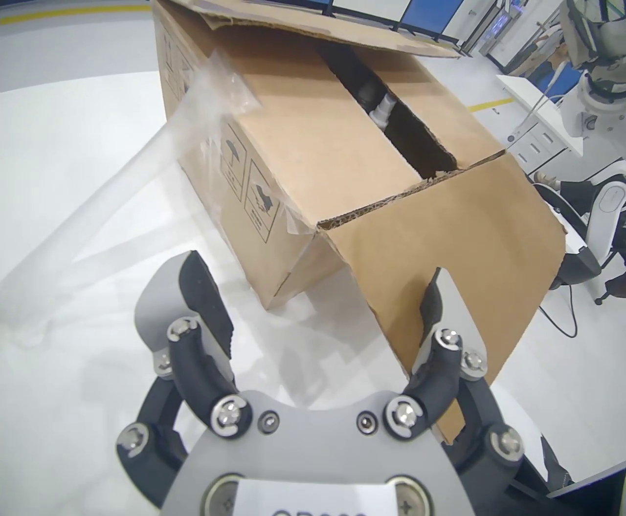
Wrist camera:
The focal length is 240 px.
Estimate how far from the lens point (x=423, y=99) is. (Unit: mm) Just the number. 241
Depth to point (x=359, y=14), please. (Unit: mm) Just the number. 2569
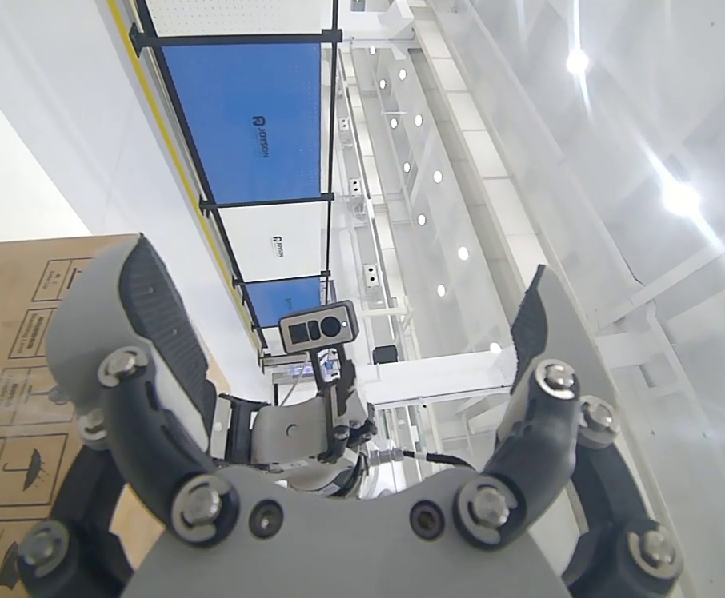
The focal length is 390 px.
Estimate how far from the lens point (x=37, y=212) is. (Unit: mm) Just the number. 370
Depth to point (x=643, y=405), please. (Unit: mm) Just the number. 5168
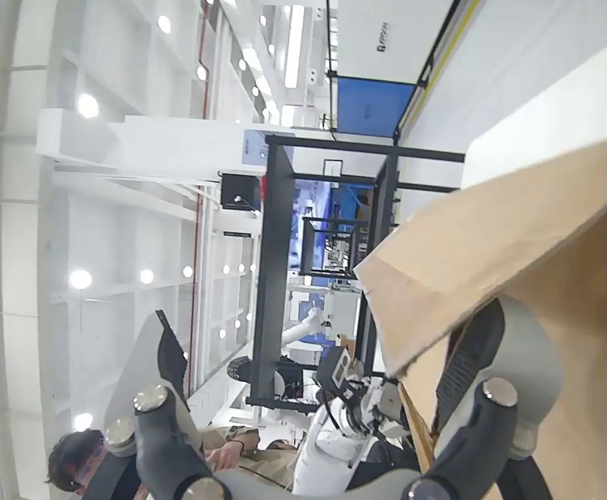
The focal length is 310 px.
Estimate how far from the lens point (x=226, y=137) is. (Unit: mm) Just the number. 3785
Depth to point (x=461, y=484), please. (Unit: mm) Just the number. 53
